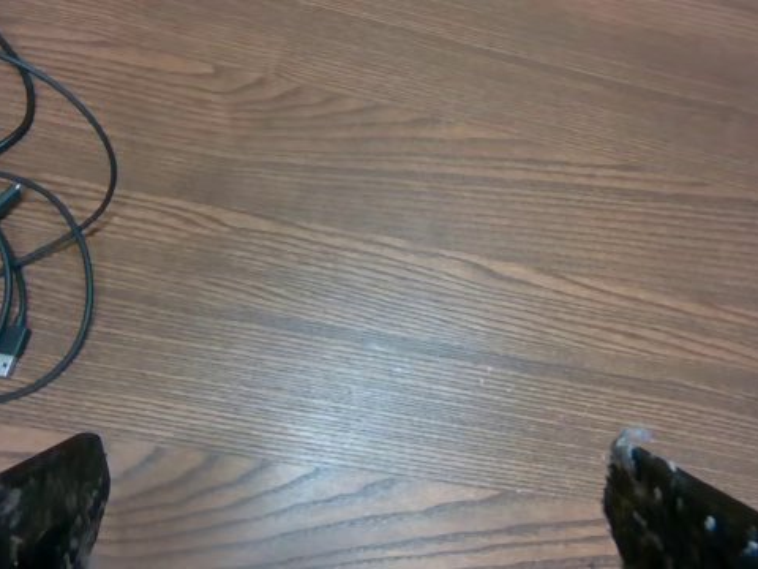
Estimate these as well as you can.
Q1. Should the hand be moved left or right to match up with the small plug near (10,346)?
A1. left

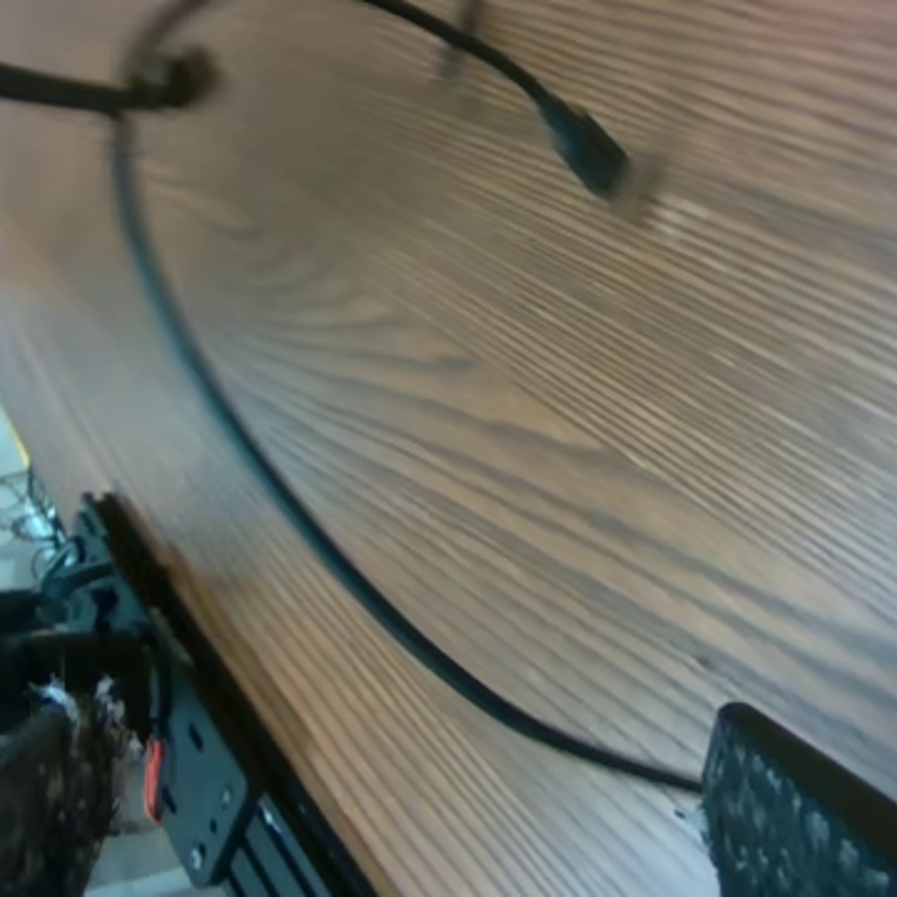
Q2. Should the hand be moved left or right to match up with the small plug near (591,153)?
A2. right

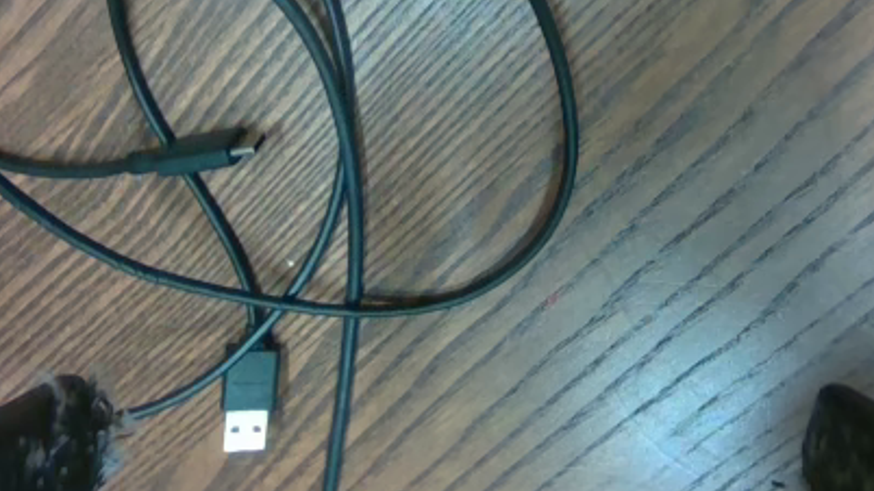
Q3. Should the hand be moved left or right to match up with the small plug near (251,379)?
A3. left

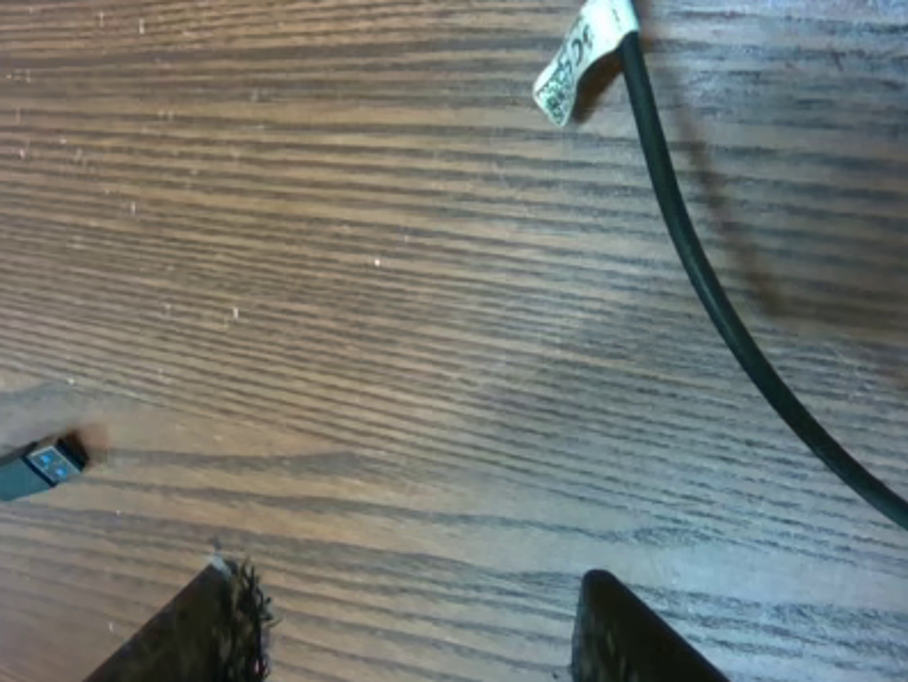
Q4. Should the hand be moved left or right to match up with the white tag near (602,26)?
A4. right

